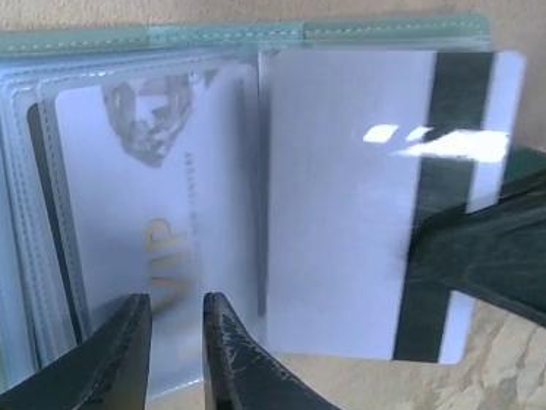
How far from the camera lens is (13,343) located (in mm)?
140

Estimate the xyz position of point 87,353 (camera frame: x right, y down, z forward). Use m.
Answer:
(-0.032, 0.026, 0.096)

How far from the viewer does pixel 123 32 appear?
0.141 meters

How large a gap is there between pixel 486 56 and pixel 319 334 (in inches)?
3.34

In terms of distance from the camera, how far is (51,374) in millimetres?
86

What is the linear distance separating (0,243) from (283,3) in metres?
0.101

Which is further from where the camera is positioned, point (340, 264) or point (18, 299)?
point (340, 264)

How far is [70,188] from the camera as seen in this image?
0.131 metres

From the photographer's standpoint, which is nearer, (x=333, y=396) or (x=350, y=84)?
(x=350, y=84)

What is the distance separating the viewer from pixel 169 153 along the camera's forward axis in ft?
0.465

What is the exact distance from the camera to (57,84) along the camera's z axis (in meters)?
0.123

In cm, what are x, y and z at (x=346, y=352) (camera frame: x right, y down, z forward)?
(2.1, 4.2, 16.6)

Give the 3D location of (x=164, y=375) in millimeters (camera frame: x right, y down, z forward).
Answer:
(-31, 48, 157)

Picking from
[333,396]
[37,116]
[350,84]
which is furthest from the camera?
[333,396]

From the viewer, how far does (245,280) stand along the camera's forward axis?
164 millimetres

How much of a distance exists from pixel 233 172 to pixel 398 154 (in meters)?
0.043

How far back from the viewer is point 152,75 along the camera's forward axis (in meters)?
0.134

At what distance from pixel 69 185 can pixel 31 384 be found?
0.059 metres

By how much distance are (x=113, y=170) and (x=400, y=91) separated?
7.2 centimetres

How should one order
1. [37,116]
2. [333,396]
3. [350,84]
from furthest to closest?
[333,396], [350,84], [37,116]

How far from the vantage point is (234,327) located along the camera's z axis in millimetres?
114

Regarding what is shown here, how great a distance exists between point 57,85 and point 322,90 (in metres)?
0.064
